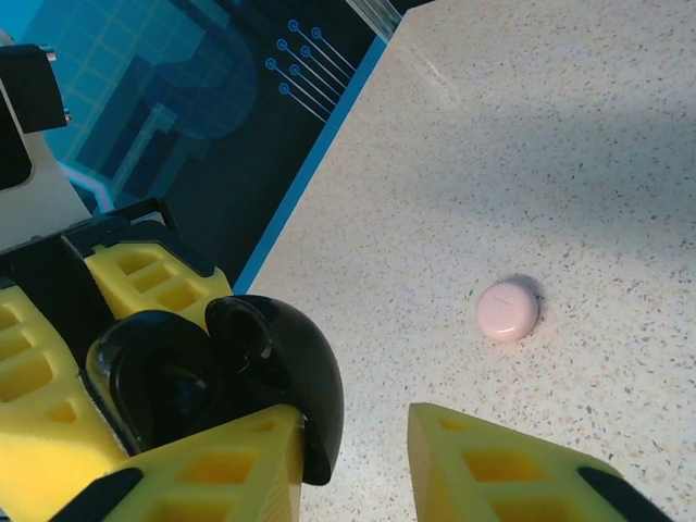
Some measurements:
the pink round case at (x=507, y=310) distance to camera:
33.0 cm
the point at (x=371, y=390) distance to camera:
41.9 cm
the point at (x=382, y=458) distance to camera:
37.7 cm
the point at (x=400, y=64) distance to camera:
65.4 cm
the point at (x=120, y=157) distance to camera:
62.0 cm
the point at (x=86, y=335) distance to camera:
14.2 cm
